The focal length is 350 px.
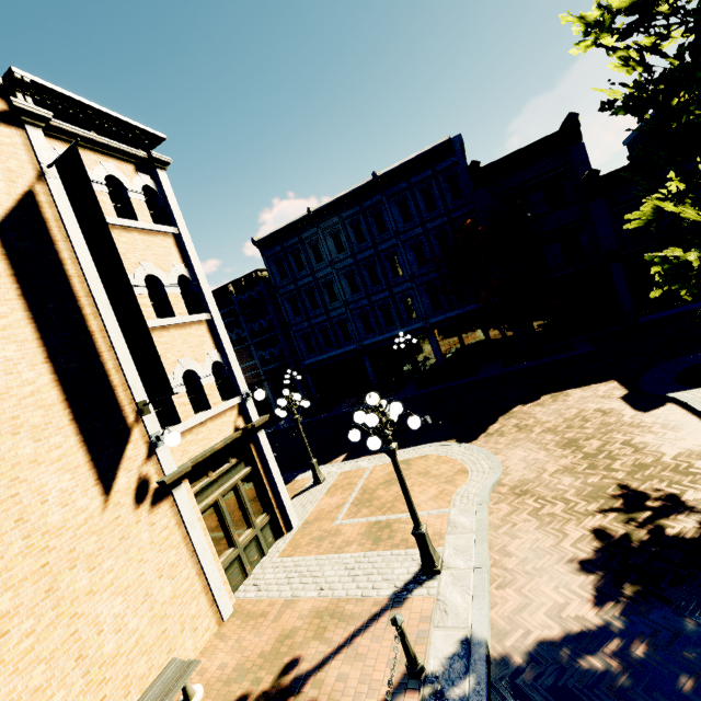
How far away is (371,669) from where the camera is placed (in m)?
5.38

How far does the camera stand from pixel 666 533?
602cm

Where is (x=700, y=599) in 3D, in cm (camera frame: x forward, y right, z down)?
(484, 484, 344)

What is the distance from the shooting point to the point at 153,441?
729 centimetres

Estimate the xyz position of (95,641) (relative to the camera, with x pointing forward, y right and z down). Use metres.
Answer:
(5.59, -4.06, 4.63)

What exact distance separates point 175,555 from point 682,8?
573 inches

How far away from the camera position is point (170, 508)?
727cm

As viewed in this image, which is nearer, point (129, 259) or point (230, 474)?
point (129, 259)

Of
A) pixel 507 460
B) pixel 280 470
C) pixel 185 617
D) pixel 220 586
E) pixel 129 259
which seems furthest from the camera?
pixel 280 470

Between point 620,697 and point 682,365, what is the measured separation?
12.1m

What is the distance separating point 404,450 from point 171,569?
27.6 ft

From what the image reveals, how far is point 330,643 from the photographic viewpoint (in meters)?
6.10

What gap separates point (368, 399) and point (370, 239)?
1891 centimetres

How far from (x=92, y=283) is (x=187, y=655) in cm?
756

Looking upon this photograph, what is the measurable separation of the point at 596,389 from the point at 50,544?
1561 centimetres

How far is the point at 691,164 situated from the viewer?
56.1 feet

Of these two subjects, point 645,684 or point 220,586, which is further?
point 220,586

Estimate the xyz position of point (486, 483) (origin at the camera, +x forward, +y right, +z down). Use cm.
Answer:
(915, 356, 347)

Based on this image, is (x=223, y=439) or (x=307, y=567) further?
(x=223, y=439)

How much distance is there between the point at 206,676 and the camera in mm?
6328

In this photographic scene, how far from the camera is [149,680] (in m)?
6.07

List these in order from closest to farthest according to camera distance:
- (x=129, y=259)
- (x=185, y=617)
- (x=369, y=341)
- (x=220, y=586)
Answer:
(x=185, y=617), (x=220, y=586), (x=129, y=259), (x=369, y=341)

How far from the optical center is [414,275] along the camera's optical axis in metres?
23.2
